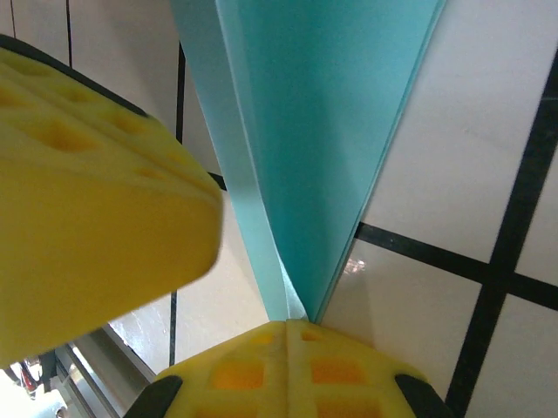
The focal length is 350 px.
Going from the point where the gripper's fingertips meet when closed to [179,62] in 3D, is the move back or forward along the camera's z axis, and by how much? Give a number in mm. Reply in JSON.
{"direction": "forward", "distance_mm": 20}

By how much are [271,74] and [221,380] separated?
71mm

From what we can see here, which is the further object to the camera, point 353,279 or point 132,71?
point 132,71

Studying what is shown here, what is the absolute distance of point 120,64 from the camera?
13.9 cm

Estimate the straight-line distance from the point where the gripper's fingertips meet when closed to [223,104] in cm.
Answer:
6.8

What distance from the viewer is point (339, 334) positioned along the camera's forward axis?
81mm

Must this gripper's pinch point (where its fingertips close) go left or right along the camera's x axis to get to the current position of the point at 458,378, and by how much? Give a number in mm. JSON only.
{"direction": "right", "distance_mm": 33}

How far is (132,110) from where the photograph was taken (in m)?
0.082

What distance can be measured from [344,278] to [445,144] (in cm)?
3.7

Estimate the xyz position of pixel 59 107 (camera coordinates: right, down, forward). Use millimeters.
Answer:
(-40, -19, 62)

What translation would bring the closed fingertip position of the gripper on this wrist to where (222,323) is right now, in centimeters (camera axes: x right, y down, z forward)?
(-2.1, 0.3, 2.4)

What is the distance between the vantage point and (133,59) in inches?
5.20

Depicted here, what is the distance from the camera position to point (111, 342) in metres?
0.223

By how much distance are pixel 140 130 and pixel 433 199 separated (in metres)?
0.063

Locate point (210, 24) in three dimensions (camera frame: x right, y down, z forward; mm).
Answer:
(-19, -53, 97)

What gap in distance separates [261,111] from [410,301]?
0.057 meters

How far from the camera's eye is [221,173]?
0.347ft

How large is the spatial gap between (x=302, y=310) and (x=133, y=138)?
0.058 metres

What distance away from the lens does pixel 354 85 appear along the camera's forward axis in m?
0.070

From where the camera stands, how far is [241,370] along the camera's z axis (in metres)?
0.071

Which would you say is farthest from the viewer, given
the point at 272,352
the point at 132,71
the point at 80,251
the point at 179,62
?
the point at 132,71

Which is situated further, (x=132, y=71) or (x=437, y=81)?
(x=132, y=71)

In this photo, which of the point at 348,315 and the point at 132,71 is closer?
the point at 348,315

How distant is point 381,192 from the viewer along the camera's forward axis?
73mm

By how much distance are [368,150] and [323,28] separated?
0.091 ft

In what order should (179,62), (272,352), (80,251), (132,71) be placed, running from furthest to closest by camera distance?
(132,71) → (179,62) → (272,352) → (80,251)

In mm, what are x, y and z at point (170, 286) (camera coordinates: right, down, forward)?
(-19, 13, 61)
